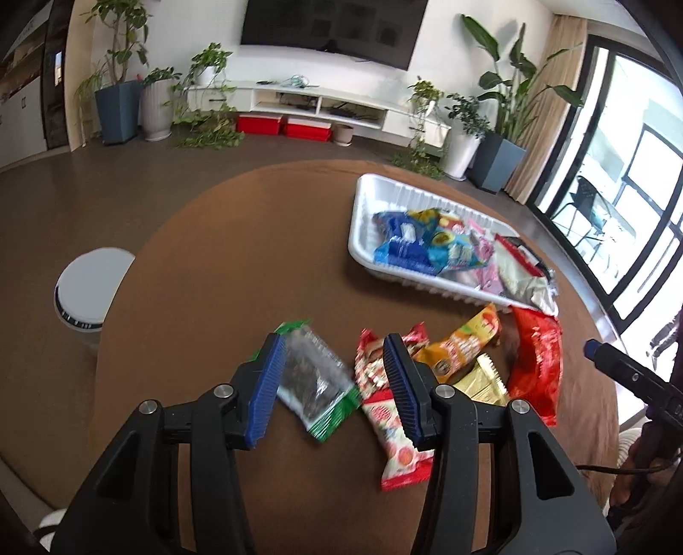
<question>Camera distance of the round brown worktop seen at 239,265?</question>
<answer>The range from the camera to the round brown worktop seen at 239,265 is 9.4 inches.</answer>
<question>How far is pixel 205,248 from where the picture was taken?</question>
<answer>In camera coordinates, pixel 205,248 has a depth of 9.6 inches.</answer>
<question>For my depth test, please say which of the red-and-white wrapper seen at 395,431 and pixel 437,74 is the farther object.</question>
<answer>Comparing pixel 437,74 and the red-and-white wrapper seen at 395,431, the more distant object is pixel 437,74.</answer>
